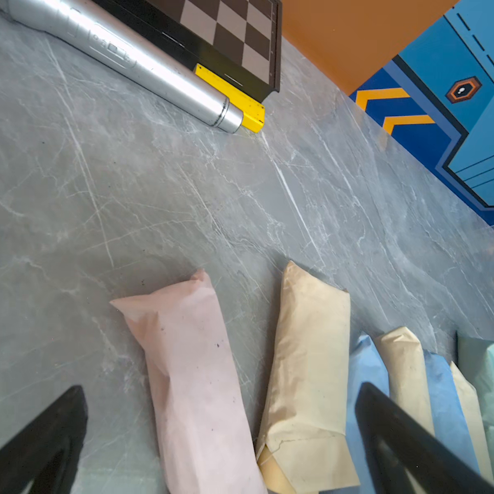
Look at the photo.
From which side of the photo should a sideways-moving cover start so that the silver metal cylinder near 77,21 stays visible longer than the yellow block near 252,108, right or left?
right

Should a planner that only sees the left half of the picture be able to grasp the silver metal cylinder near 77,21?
yes

